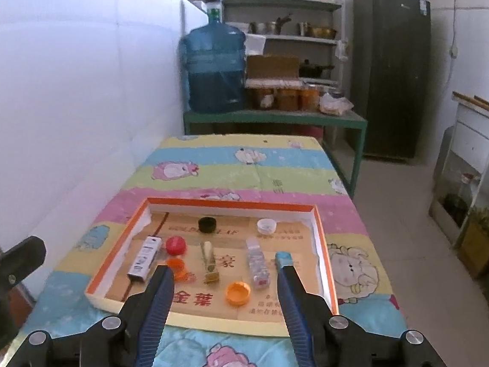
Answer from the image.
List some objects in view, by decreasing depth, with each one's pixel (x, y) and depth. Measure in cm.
1. black bottle cap: [207, 225]; 42.4 cm
2. white bottle cap: [265, 226]; 41.7 cm
3. red ball: [175, 245]; 37.4 cm
4. small blue object: [282, 259]; 34.8 cm
5. orange bottle cap: [177, 265]; 34.5 cm
6. small white box: [140, 268]; 33.9 cm
7. orange bottle cap: [238, 293]; 31.5 cm

